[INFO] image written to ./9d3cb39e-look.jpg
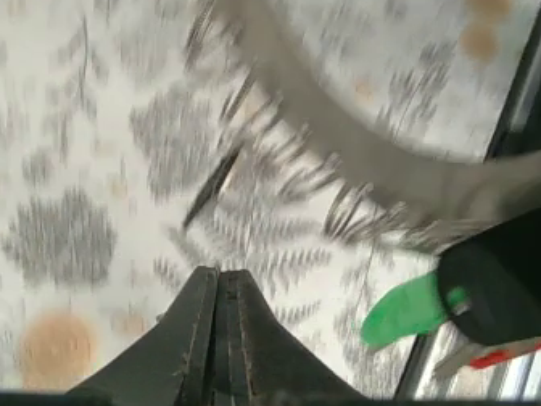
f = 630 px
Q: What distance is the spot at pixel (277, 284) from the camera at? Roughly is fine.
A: 37 centimetres
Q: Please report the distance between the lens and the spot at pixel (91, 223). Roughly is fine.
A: 35 centimetres
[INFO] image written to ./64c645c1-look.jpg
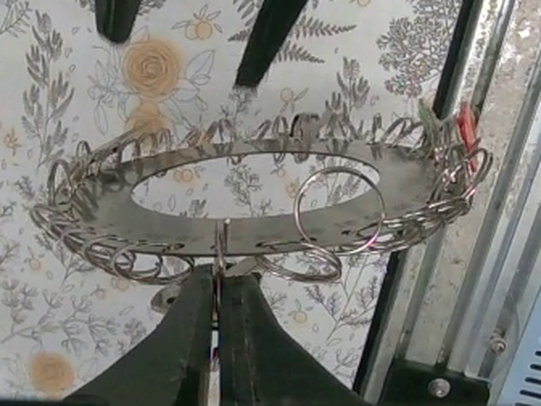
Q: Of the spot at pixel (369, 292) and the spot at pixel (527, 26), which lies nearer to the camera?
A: The spot at pixel (527, 26)
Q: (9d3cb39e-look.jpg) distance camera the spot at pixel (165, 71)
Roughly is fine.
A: 39 centimetres
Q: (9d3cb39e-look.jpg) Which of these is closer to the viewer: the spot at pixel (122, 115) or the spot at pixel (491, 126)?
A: The spot at pixel (122, 115)
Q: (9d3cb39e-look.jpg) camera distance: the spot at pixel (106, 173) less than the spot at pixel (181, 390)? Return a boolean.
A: False
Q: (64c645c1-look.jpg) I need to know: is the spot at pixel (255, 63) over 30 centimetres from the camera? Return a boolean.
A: False
